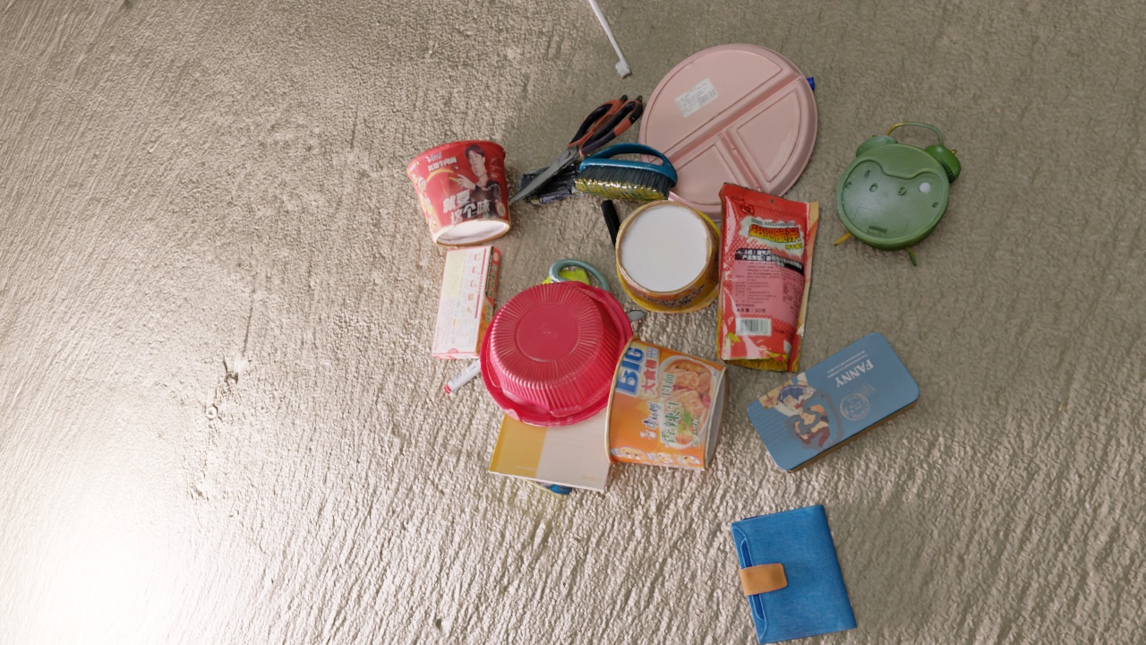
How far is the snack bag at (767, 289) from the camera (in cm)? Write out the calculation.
Edge pixels: (771, 194), (748, 367)
Actual size across the view ~ 20.0 cm
Size in the image = sqrt((771 - 748)**2 + (367 - 194)**2) = 175 px
Focal length ~ 820 px
Distance = focal length * actual size / size in the image = 820 * 20.0 / 175 = 93.7 cm
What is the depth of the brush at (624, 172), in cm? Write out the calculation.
Edge pixels: (578, 167), (677, 175)
Actual size across the view ~ 12.6 cm
Size in the image = sqrt((677 - 578)**2 + (175 - 167)**2) = 99 px
Distance = focal length * actual size / size in the image = 820 * 12.6 / 99 = 104.4 cm
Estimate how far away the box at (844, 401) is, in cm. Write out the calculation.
Edge pixels: (762, 442), (901, 361)
Actual size across the view ~ 17.5 cm
Size in the image = sqrt((901 - 762)**2 + (442 - 361)**2) = 161 px
Distance = focal length * actual size / size in the image = 820 * 17.5 / 161 = 89.1 cm
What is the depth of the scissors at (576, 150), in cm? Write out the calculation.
Edge pixels: (509, 201), (643, 101)
Actual size across the view ~ 22.4 cm
Size in the image = sqrt((643 - 509)**2 + (201 - 101)**2) = 167 px
Distance = focal length * actual size / size in the image = 820 * 22.4 / 167 = 110.0 cm
